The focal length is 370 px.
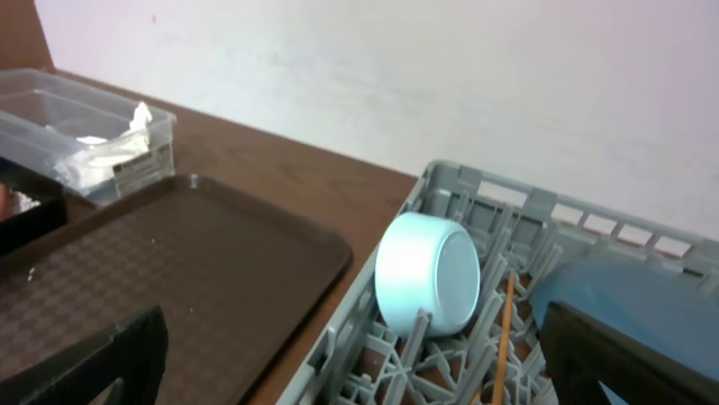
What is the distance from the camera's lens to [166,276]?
1.290 feet

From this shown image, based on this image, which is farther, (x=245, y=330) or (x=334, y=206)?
(x=334, y=206)

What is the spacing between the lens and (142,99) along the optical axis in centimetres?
79.6

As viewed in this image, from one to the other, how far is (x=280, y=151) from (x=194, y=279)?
1.095 ft

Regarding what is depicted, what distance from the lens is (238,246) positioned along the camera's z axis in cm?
44.7

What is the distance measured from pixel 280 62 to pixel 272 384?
542 millimetres

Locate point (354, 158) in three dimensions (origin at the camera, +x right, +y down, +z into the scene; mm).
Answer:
(-3, -81, 695)

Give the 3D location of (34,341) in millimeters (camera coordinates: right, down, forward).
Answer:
(-280, 122, 315)

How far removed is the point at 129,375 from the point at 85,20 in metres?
0.99

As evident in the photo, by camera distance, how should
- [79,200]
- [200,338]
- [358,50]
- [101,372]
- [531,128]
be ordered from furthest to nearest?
[358,50] > [531,128] > [79,200] > [200,338] > [101,372]

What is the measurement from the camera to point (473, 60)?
1.786 feet

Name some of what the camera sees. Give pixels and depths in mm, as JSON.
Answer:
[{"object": "bowl", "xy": [428, 276], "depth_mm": 293}, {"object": "plate", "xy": [629, 298], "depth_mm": 291}]

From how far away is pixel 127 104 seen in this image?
541 mm

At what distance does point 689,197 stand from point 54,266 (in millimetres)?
817

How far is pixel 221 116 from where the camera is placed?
30.26 inches

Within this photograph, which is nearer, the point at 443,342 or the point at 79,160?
the point at 443,342

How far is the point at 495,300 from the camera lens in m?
0.31

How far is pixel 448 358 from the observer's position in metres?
0.34
